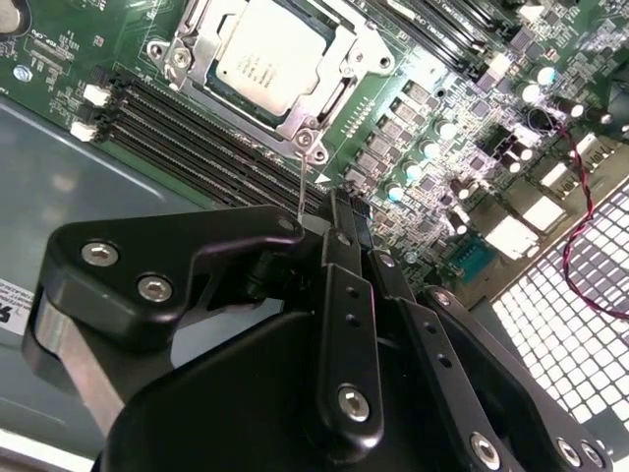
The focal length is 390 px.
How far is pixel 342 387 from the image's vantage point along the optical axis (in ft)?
0.220

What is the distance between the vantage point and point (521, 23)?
16.3cm

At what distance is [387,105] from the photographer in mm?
196

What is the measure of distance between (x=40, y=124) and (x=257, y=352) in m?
0.195

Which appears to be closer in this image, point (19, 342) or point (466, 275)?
point (19, 342)

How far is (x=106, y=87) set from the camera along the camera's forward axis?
180mm

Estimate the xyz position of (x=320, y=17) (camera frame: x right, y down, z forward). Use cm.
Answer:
(0.4, -9.8, 17.5)

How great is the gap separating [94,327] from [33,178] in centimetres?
13.7

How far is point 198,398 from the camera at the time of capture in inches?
2.43

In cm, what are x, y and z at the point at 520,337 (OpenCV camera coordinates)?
(9.8, 4.9, 18.2)

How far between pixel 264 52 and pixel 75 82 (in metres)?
0.099

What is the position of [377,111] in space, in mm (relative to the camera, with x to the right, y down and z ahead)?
(33, -62, 197)

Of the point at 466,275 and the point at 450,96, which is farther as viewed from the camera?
the point at 466,275

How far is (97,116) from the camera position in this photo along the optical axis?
187 millimetres

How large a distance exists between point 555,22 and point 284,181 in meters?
0.149

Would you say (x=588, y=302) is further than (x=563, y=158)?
No

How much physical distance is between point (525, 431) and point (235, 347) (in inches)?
2.57

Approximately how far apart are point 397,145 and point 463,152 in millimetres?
36

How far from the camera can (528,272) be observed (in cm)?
19.7

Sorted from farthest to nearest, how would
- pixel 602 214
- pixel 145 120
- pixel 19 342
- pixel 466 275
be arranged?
pixel 466 275
pixel 145 120
pixel 602 214
pixel 19 342

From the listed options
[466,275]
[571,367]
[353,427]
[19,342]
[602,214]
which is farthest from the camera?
[466,275]

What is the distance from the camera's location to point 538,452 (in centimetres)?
7.8

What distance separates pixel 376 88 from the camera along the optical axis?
192 millimetres
